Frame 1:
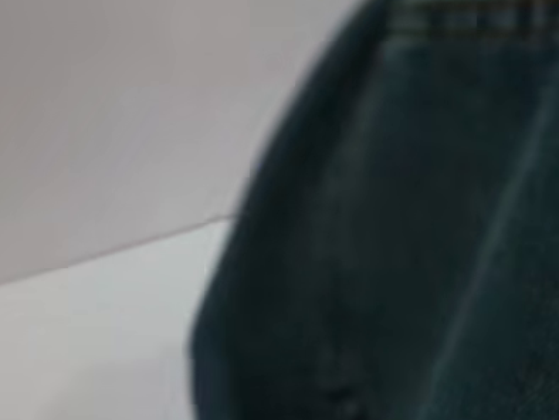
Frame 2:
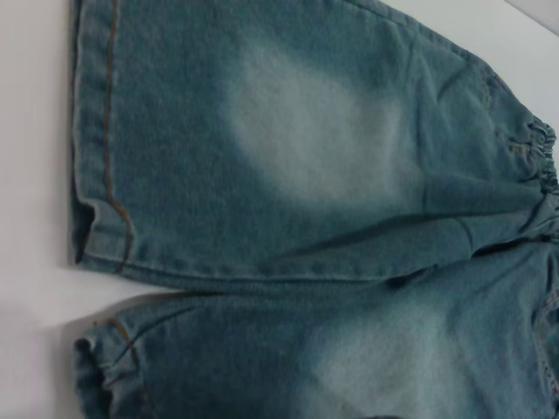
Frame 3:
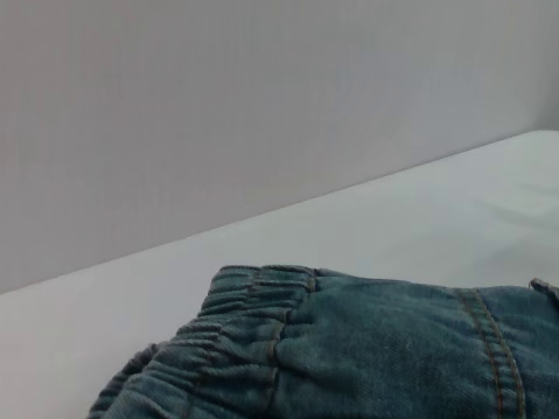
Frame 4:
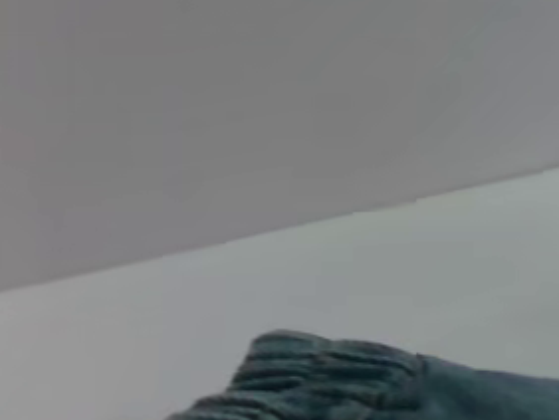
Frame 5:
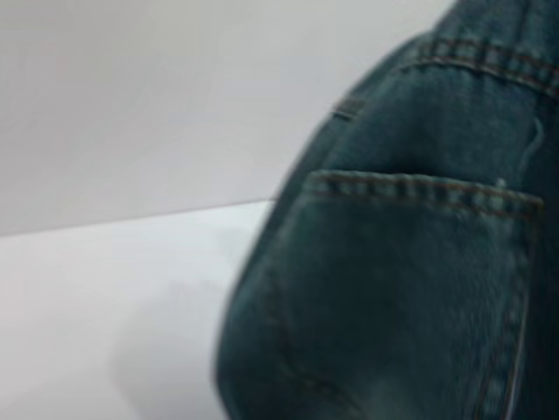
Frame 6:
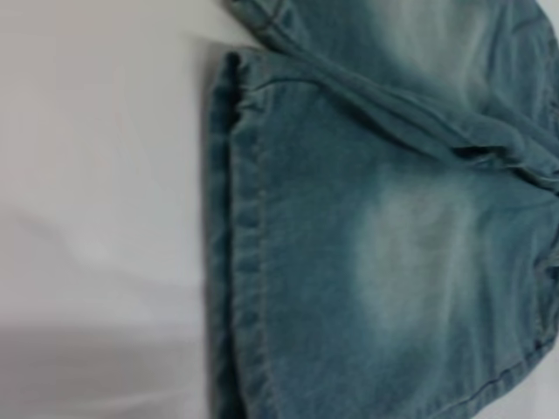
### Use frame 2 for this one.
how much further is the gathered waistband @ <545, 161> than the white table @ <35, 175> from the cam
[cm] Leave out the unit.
36.3

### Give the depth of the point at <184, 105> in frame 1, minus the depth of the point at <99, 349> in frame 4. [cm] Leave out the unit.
10.2

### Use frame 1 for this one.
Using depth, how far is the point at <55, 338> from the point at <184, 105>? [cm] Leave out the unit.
14.3

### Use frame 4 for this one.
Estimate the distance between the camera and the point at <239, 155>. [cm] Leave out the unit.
43.5

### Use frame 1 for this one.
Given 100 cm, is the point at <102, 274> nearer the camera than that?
yep

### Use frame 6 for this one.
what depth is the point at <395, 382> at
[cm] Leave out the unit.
29.3

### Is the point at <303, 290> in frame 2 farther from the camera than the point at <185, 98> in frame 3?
nope

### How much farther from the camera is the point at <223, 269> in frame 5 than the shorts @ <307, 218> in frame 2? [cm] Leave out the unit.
16.3

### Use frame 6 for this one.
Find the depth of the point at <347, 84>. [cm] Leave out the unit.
24.2

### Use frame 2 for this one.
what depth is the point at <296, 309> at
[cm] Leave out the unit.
27.2

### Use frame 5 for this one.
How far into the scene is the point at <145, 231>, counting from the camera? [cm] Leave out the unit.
46.2

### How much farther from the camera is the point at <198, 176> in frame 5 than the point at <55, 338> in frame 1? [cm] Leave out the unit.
10.1

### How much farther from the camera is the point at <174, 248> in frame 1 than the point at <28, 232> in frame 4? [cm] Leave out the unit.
12.6

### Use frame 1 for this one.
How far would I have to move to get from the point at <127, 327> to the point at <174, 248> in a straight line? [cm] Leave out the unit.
9.4

